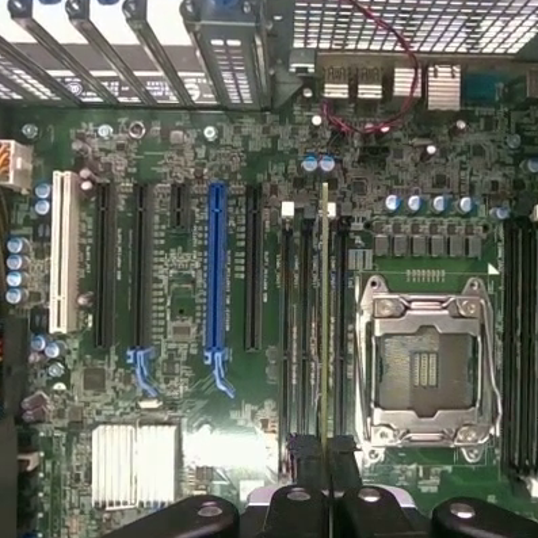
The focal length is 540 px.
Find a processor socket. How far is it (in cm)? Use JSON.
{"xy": [426, 382], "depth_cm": 29.4}
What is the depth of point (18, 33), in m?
0.202
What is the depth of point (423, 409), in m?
0.293
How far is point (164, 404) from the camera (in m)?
0.292
